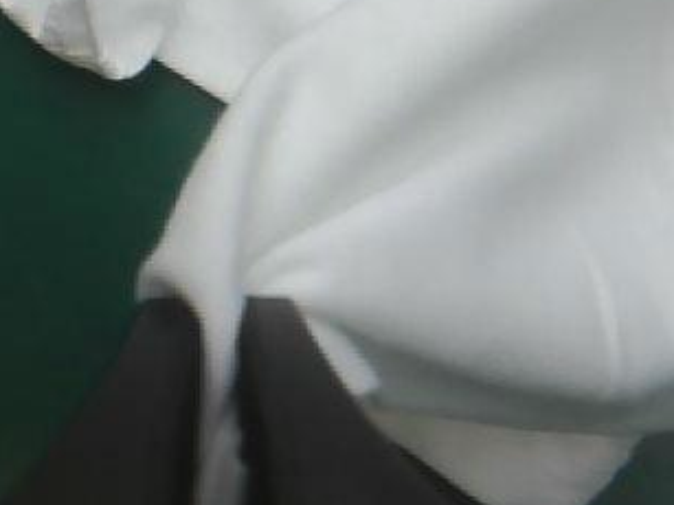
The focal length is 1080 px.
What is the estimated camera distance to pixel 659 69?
221mm

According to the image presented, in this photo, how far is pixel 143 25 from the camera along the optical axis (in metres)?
0.241

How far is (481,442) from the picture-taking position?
8.57 inches

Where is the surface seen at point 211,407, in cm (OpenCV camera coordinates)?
(-1.3, 1.5, 11.1)

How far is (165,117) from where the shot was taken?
243 mm

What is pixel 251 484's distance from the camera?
101 millimetres

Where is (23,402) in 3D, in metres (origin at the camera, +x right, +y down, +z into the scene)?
(-0.069, 0.033, 0.242)

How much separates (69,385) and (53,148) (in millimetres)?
53

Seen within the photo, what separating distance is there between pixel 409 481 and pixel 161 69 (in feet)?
0.574

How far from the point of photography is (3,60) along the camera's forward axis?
24.7 cm

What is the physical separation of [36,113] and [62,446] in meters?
0.173

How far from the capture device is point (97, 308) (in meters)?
0.242

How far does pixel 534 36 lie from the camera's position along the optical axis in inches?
7.74

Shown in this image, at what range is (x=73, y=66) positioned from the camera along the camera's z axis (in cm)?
24.6

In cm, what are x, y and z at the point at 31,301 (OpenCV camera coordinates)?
(-6.9, 1.1, 24.3)

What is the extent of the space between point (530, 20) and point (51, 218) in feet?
0.380

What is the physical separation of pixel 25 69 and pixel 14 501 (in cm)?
18.5
